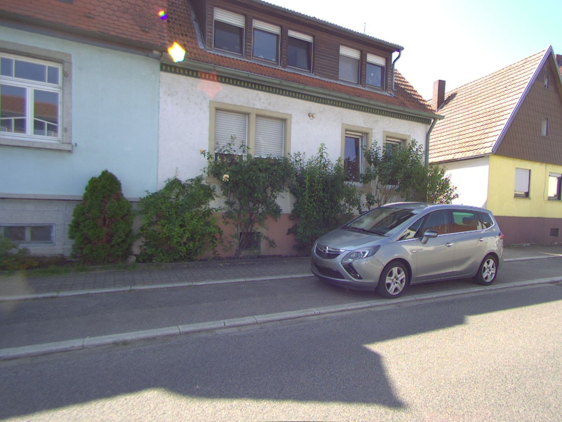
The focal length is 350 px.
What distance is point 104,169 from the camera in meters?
7.80

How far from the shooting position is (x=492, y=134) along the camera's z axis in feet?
44.0

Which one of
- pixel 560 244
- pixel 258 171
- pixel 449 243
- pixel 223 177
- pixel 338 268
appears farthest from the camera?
pixel 560 244

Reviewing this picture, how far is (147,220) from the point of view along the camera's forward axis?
812 centimetres

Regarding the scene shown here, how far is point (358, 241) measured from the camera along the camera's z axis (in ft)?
19.3

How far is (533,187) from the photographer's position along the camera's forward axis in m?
15.0

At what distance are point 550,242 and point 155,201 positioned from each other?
53.4 ft

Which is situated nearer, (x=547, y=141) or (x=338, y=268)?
(x=338, y=268)

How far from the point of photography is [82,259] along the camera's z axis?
7308 millimetres

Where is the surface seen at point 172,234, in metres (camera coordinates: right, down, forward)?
(-2.37, 0.49, 7.75)

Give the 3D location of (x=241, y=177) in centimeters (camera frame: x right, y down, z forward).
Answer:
(-97, -79, 856)

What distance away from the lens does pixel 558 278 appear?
8.08 metres

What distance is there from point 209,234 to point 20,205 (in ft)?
12.5

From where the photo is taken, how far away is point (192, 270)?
708 cm

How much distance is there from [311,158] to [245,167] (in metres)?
2.26

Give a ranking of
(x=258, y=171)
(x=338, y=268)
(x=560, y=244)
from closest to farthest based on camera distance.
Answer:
(x=338, y=268), (x=258, y=171), (x=560, y=244)

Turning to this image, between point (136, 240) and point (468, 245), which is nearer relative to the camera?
point (468, 245)

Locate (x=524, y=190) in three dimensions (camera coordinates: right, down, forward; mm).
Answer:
(10867, -895, 14884)

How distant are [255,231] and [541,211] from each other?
553 inches

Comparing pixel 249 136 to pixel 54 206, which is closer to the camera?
pixel 54 206

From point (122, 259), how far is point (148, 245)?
0.62 meters

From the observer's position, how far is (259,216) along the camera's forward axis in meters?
8.77

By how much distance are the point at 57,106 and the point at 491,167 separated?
14623 mm
